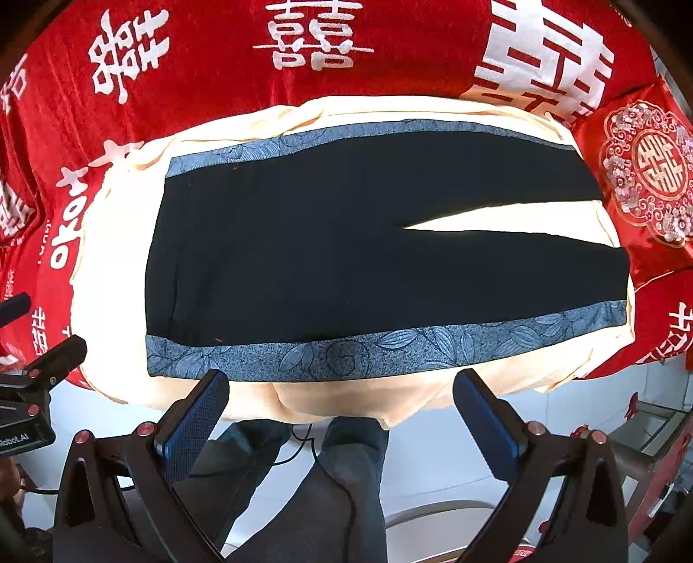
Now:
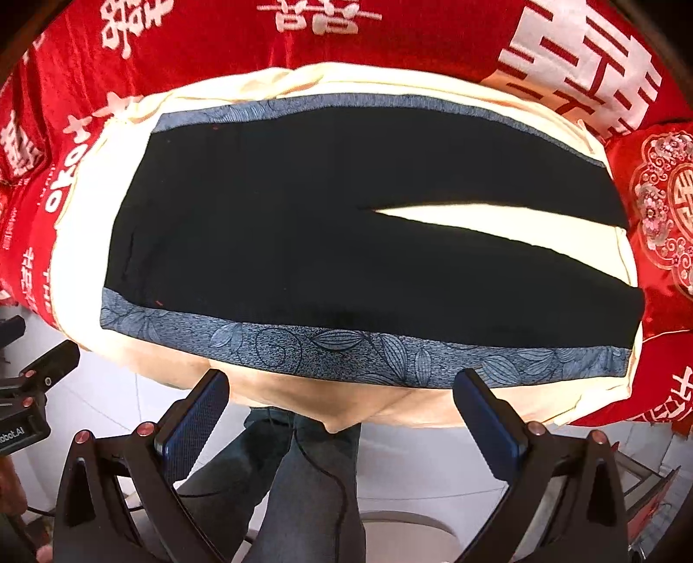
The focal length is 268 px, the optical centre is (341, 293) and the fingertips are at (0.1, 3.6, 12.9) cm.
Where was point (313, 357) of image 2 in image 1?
[379, 359]
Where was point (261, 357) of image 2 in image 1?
[333, 369]
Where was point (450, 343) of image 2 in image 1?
[484, 323]
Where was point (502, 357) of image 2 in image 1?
[525, 326]
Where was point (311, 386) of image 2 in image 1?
[379, 385]
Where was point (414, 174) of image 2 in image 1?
[427, 192]
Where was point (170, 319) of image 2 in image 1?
[234, 353]
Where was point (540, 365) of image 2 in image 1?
[555, 327]
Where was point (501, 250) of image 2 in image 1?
[506, 241]
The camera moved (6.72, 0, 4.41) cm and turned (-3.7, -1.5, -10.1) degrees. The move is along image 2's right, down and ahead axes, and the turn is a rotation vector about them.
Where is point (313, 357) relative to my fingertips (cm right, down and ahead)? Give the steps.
Same point in image 1: (379, 359)
Lens distortion: small
Corrected for the turn = (379, 359) rotated by (3.7, 1.5, 10.1) degrees = (375, 347)
Parallax in x = 375 − 313 = 62 px
Pixels from centre = 375 − 341 = 34 px
Depth = (focal length × move right − pixels from centre × move ahead) ÷ parallax = (268 × 6.72 − 34 × 4.41) ÷ 62 = (1800.96 − 149.94) ÷ 62 = 1651.02 ÷ 62 = 26.6 cm
Right of the camera ≈ -2.9 cm
Down from the camera ≈ 6.6 cm
From the fingertips = (right, down, depth) − fingertips = (-2.9, 6.6, 26.6) − (0.1, 3.6, 12.9) = (-3.0, 3.0, 13.7) cm
Is that point where the fingertips would close? no
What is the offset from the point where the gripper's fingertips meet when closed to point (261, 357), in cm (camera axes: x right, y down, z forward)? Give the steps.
Same point in image 1: (333, 369)
Lens distortion: small
Corrected for the turn = (333, 369) rotated by (3.7, 1.5, 10.1) degrees = (329, 349)
Parallax in x = 329 − 261 = 68 px
Pixels from centre = 329 − 341 = -12 px
Depth = (focal length × move right − pixels from centre × move ahead) ÷ parallax = (268 × 6.72 − (-12) × 4.41) ÷ 68 = (1800.96 − (-52.92)) ÷ 68 = 1853.88 ÷ 68 = 27.3 cm
Right of the camera ≈ -8.5 cm
Down from the camera ≈ 6.9 cm
From the fingertips = (right, down, depth) − fingertips = (-8.5, 6.9, 27.3) − (0.1, 3.6, 12.9) = (-8.6, 3.3, 14.4) cm
Is that point where the fingertips would close? no
